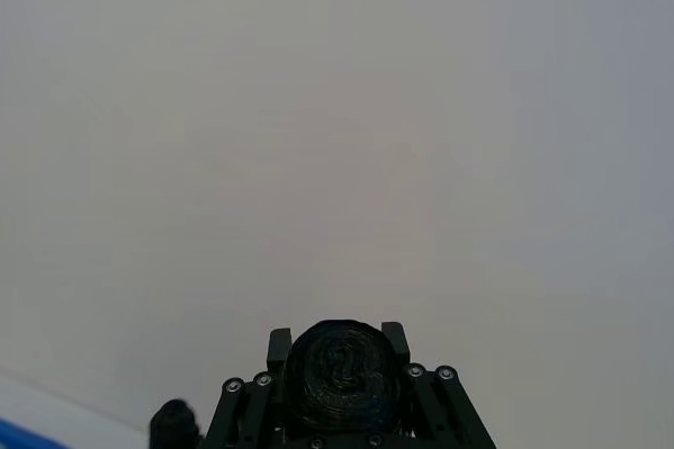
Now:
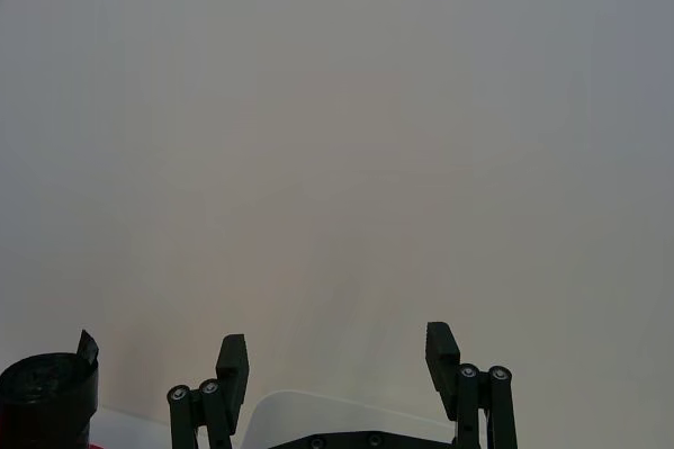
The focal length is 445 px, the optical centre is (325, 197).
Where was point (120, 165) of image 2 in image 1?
[307, 284]
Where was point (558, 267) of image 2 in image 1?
out of view
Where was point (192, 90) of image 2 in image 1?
[364, 229]
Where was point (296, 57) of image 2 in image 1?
[444, 205]
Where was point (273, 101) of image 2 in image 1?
[427, 237]
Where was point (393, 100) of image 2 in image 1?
[524, 234]
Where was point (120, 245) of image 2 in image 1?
hidden
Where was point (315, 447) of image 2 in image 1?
on the gripper
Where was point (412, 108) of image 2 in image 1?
[540, 240]
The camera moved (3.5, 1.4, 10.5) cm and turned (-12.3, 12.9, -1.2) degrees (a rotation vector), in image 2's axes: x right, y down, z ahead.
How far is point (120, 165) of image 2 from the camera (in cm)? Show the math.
In image 1: (307, 284)
Lens distortion: small
With the camera's turn undone = (307, 284) rotated by (12.3, -12.9, 1.2) degrees = (204, 187)
Parallax in x = 204 - 120 = 84 px
Pixels from centre = 204 - 325 = -121 px
Depth = (focal length · move right - pixels from centre · move ahead) / parallax = (445 · 3.5 - (-121) · 10.5) / 84 = (1557.5 - (-1270.5)) / 84 = 2828 / 84 = 33.7 cm
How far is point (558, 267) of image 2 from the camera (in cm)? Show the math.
In image 1: out of view, so can't triangulate
Depth ≈ 30.8 cm
